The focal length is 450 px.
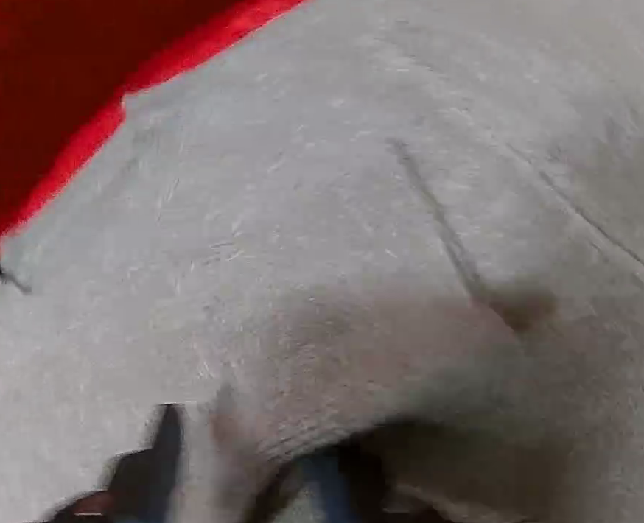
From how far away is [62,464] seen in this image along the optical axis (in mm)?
172

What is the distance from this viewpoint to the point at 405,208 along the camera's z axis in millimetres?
134

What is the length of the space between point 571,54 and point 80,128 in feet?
0.722

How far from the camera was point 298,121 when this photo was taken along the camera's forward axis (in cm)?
15.6

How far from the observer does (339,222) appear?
141mm

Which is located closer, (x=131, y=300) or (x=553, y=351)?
(x=553, y=351)

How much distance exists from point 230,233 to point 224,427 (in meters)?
0.067

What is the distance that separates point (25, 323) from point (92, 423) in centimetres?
8.1

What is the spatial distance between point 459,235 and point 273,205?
0.063 meters

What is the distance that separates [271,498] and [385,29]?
0.539ft

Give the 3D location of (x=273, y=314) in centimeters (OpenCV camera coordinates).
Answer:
(-1.5, 1.6, 14.0)

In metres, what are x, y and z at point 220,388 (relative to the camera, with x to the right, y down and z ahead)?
(-0.033, 0.041, 0.142)

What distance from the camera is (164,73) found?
200 millimetres

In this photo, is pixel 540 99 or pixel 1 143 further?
pixel 1 143

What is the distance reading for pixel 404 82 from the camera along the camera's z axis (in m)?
0.144

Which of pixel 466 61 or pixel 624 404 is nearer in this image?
pixel 624 404

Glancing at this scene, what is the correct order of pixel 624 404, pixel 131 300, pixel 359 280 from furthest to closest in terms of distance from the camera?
pixel 131 300 → pixel 359 280 → pixel 624 404

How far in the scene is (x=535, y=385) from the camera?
109 mm

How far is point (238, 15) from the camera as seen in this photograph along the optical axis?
0.189 m

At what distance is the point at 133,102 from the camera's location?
205 mm

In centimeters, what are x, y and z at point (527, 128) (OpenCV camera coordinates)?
(6.8, -4.4, 13.3)

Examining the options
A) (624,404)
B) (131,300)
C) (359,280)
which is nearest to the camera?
(624,404)

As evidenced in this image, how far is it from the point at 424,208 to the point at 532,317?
0.044 m
